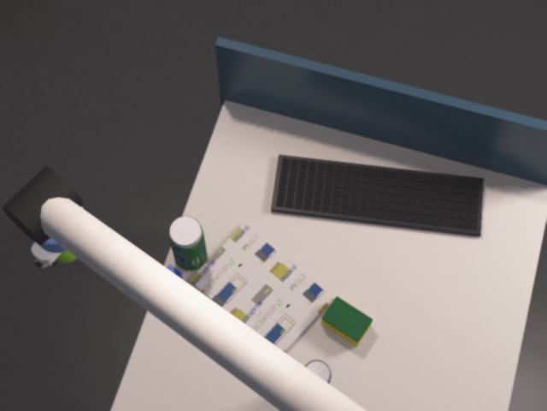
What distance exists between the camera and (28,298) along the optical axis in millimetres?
2836

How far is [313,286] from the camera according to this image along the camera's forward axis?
6.183 feet

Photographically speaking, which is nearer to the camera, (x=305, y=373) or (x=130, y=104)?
(x=305, y=373)

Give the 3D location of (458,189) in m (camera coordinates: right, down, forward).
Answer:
(0.386, -0.033, 1.962)

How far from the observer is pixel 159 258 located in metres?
2.889

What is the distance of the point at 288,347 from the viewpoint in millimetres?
1834

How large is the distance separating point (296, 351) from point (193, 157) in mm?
1301

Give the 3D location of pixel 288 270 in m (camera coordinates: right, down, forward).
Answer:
(0.030, 0.130, 1.898)

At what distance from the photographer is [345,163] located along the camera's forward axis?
1.989 meters

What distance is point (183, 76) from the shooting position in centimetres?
314.8

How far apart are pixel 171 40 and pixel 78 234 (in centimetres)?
203.7

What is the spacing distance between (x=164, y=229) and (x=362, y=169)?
3.578 ft

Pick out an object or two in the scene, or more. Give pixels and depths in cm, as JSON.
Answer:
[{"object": "book", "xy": [261, 288], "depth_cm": 188.3}, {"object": "jar", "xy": [188, 243], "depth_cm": 178.3}]

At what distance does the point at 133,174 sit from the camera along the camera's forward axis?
3.003 meters

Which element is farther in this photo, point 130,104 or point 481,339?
point 130,104

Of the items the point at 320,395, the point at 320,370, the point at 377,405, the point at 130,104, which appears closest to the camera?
the point at 320,395

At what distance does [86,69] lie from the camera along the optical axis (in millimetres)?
3157

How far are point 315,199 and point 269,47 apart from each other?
135.0 cm
